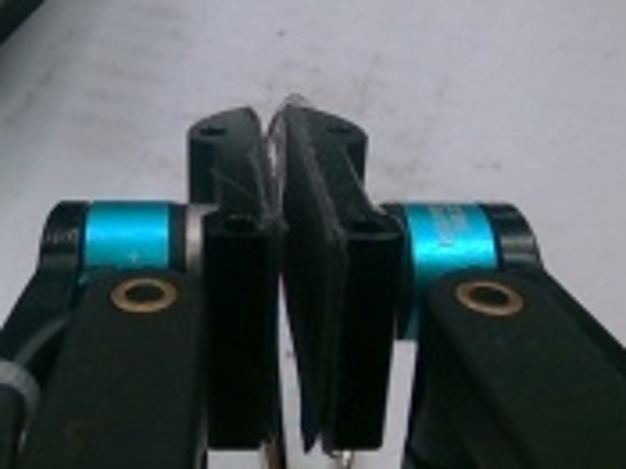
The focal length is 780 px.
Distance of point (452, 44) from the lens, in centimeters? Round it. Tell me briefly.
Seen from the camera, point (452, 44) lies at a depth of 26cm.
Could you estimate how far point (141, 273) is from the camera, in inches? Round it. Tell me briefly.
The depth of point (141, 273) is 3in.
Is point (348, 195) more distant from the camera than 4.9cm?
yes
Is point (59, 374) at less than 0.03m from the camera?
no
